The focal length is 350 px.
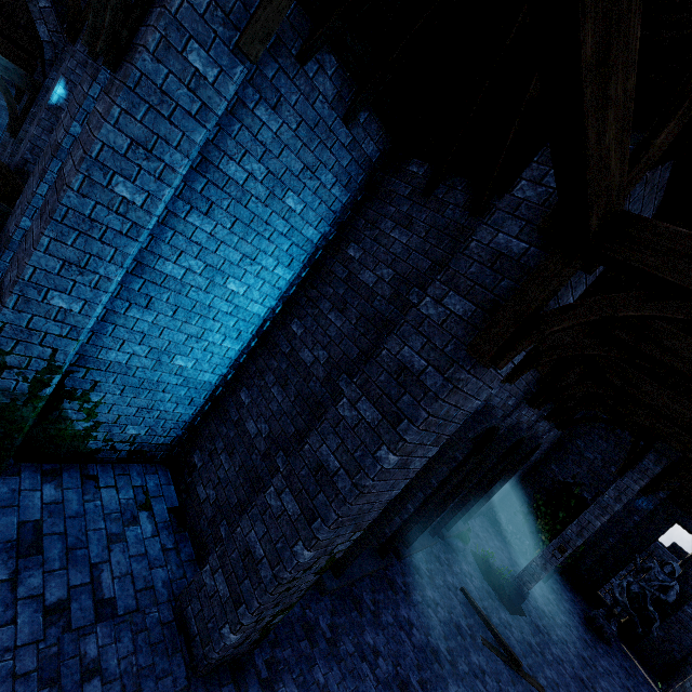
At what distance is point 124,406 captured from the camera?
219 inches

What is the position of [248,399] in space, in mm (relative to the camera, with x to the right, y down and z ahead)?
(-1698, 929, 6004)

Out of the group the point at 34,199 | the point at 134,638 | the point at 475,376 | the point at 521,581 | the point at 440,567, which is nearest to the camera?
the point at 475,376

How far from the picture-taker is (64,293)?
3.93 metres

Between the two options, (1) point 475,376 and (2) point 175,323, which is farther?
(2) point 175,323

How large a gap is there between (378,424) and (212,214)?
3.46 meters

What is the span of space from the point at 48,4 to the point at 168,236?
884 centimetres

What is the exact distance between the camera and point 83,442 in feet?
18.2

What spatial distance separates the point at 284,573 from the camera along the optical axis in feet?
13.3

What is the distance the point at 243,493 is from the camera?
17.9 feet

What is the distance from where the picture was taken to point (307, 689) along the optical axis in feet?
16.9

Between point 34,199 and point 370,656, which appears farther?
point 370,656

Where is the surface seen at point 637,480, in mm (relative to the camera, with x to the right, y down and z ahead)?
(8757, 4046, 10398)

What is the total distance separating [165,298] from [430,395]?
12.7 feet

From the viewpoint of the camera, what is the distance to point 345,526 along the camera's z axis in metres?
4.12

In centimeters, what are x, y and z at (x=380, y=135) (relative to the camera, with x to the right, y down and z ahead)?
(52, -321, 529)

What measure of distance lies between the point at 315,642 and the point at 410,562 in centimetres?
442

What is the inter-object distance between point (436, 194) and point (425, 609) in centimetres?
918

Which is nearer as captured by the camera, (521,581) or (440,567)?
(440,567)

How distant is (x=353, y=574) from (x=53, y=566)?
15.9 feet

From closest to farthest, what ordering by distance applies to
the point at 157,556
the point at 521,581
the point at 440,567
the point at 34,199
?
the point at 34,199, the point at 157,556, the point at 440,567, the point at 521,581

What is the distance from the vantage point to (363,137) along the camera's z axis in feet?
16.9

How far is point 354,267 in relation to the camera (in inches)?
213
